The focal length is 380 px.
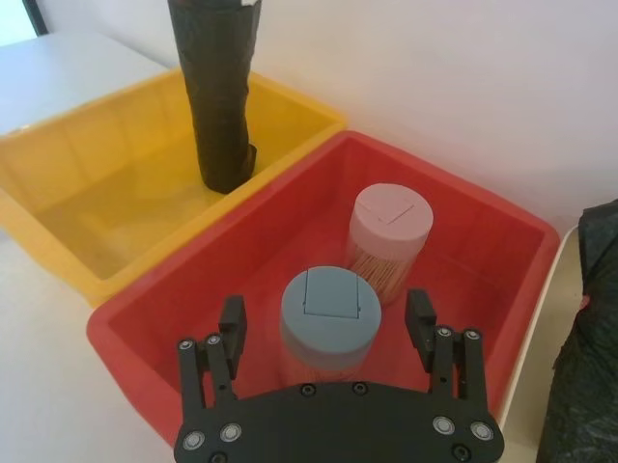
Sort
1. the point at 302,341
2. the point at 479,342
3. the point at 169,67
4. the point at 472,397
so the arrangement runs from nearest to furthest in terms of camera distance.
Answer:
the point at 472,397, the point at 479,342, the point at 302,341, the point at 169,67

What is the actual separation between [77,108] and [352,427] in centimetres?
32.1

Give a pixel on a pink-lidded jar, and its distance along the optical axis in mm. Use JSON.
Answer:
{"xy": [388, 232], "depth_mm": 218}

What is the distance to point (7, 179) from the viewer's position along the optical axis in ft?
0.92

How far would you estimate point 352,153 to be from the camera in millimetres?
307

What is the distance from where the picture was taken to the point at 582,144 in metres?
0.25

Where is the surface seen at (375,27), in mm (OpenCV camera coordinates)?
(51, -163, 300)

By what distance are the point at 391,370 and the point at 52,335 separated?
0.735ft

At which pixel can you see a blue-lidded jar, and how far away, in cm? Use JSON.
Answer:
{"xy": [330, 341], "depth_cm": 16.9}

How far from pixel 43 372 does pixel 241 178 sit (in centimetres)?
19.9

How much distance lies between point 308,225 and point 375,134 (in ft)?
0.37

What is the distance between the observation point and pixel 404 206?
231 mm

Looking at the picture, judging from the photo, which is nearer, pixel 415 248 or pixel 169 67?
pixel 415 248

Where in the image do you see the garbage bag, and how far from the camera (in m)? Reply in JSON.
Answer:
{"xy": [217, 87], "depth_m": 0.263}

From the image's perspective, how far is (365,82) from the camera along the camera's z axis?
335mm

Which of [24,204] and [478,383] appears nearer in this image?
[478,383]

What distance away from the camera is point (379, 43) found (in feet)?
1.00

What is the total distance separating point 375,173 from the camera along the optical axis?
0.995ft

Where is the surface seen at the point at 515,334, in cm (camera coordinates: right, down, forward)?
(10.5, 5.3, 19.3)

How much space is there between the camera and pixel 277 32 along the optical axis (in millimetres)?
373
